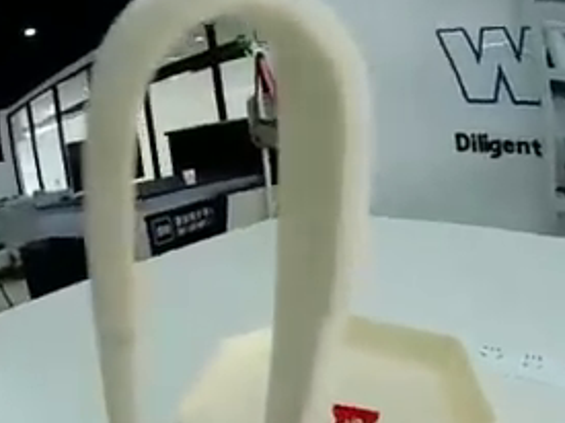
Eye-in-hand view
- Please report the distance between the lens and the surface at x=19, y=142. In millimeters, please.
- 4828 millimeters
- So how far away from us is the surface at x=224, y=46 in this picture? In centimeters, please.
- 367.5 centimeters
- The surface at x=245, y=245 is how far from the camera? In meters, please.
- 0.826 meters
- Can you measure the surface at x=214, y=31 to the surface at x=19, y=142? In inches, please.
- 119.8 inches
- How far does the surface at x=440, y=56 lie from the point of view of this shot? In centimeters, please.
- 235.6 centimeters
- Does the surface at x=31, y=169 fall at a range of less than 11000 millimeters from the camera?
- Yep
